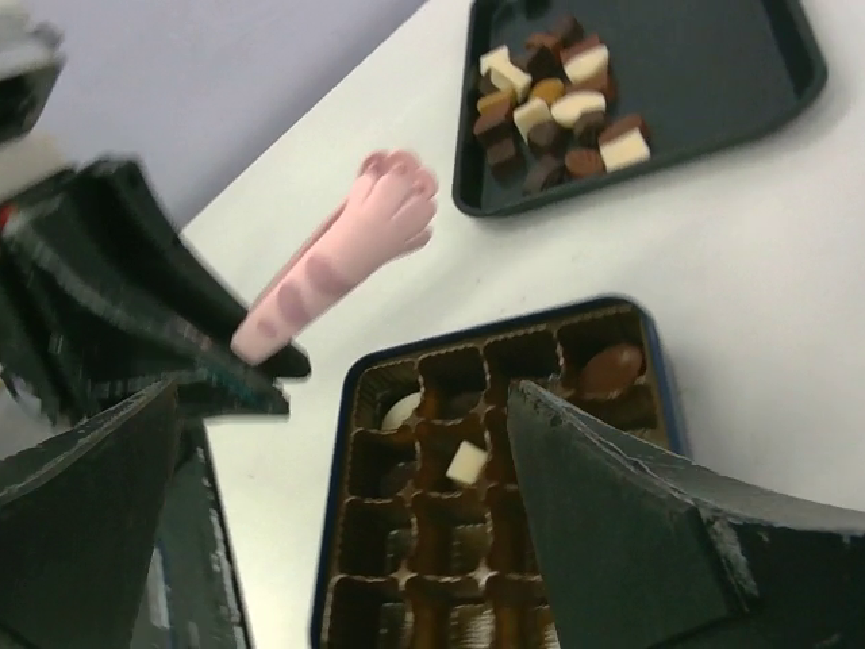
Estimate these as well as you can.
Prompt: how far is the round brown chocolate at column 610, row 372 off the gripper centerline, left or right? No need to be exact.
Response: Right 144 millimetres.

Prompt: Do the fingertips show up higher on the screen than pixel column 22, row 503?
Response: Yes.

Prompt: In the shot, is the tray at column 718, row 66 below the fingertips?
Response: No.

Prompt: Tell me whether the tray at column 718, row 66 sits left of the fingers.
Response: No.

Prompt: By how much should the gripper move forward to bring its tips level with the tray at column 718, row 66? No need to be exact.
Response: About 317 millimetres.

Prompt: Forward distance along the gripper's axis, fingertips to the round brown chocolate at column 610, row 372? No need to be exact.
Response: About 98 millimetres.

